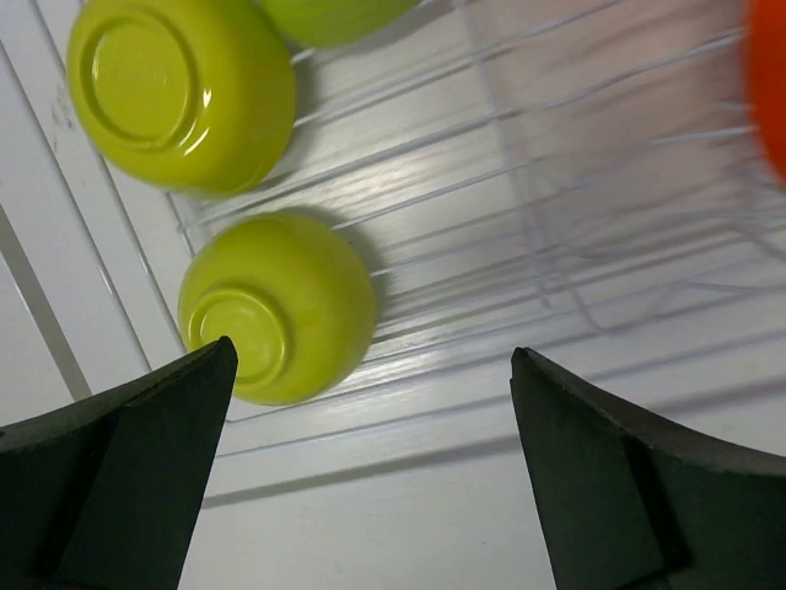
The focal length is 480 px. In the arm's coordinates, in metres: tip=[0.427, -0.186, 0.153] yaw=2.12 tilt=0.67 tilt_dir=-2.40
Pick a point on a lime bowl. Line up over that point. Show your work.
Lime bowl: at (279, 285)
Where the gripper would land: (420, 274)
Offset right in the picture ≈ -0.059 m
Offset up in the picture ≈ 0.005 m, ignoring height (the point only appears below the landing spot because of the viewpoint)
Picture right, in the arm's axes = (cos(yaw), sin(yaw)) = (cos(2.12), sin(2.12)) = (-0.522, 0.853)
Picture up, in the arm's axes = (-sin(yaw), cos(yaw)) = (-0.853, -0.522)
Move = offset right × picture right + offset up × picture up = -0.059 × (-0.522, 0.853) + 0.005 × (-0.853, -0.522) = (0.027, -0.053) m
Target = tip + move = (0.427, -0.186) + (0.027, -0.053) = (0.454, -0.239) m
Distance to move = √(0.027² + (-0.053)²) = 0.059 m
Already lined up (within 0.02 m)? 0.059 ≥ 0.02, so no
